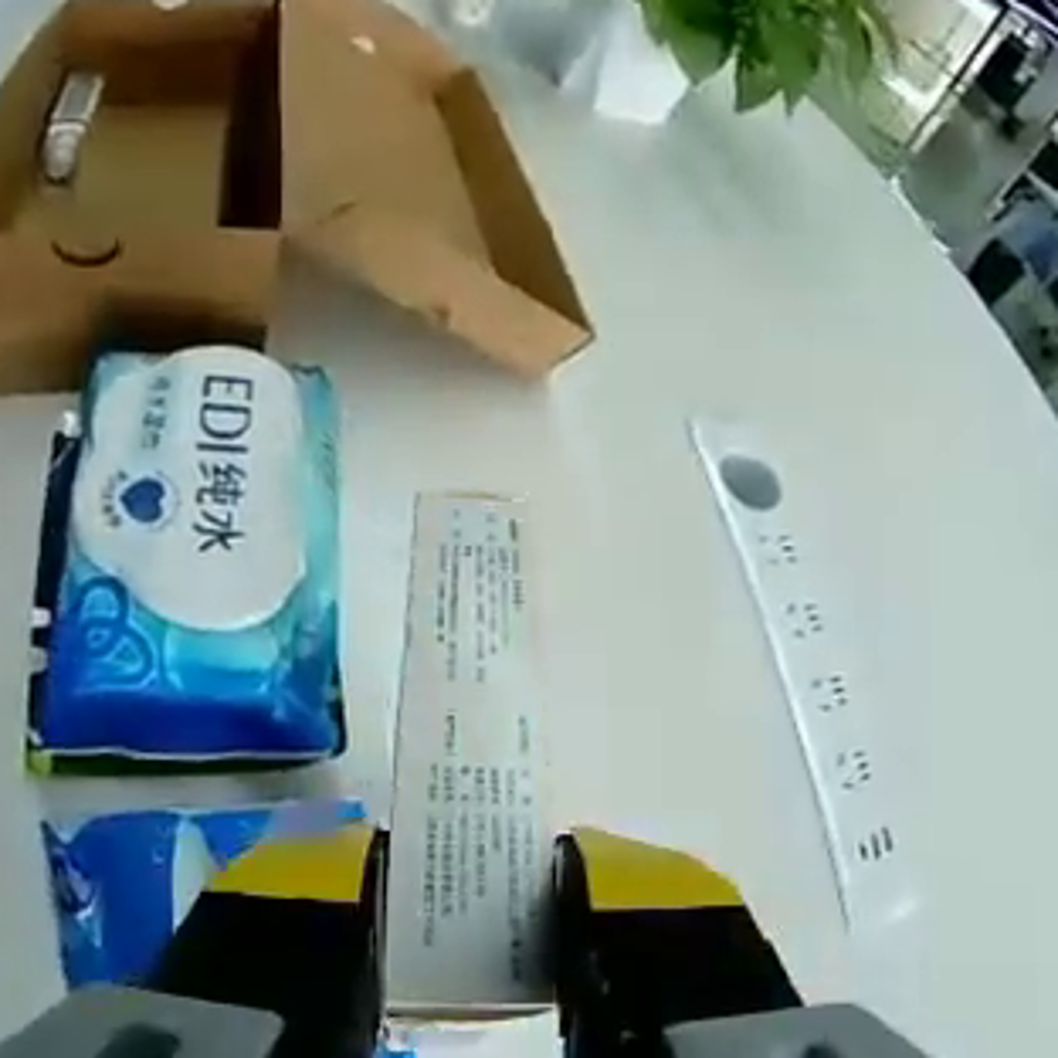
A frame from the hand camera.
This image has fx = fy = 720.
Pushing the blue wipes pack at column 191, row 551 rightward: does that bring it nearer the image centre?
yes

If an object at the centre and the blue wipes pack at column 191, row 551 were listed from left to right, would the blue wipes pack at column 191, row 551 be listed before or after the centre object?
before

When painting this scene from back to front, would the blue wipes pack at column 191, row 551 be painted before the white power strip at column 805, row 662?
no

